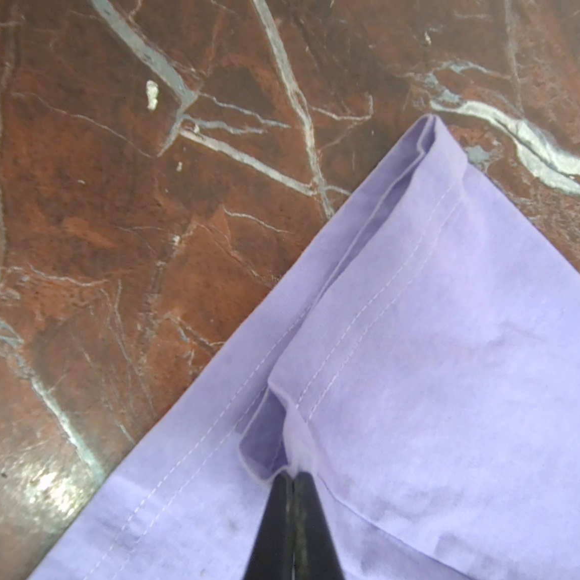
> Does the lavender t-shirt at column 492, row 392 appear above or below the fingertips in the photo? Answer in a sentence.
The lavender t-shirt at column 492, row 392 appears above the fingertips in the photo.
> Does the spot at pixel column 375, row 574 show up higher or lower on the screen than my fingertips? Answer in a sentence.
The spot at pixel column 375, row 574 is lower in the camera image.
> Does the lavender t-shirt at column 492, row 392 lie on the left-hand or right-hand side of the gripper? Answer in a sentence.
To reach the lavender t-shirt at column 492, row 392, the hand has to go right.
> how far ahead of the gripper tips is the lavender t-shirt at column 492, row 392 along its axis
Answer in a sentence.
The forward distance from the fingertips along the tool axis to the lavender t-shirt at column 492, row 392 is 4.1 cm.
